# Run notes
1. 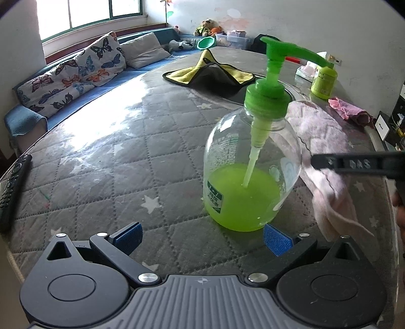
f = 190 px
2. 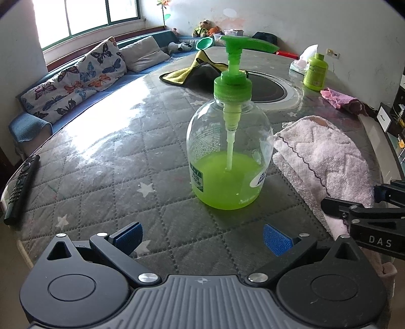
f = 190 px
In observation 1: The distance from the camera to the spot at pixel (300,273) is 5.8 cm.
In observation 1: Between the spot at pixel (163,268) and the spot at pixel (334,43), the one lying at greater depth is the spot at pixel (334,43).
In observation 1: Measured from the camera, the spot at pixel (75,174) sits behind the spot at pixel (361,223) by 4.6 cm.
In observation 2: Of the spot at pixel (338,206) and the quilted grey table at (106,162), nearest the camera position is the spot at pixel (338,206).
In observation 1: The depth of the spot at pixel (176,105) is 35.1 cm.
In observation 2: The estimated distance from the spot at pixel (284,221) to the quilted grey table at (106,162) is 26.0 cm.
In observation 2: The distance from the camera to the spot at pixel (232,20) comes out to 184.4 cm.
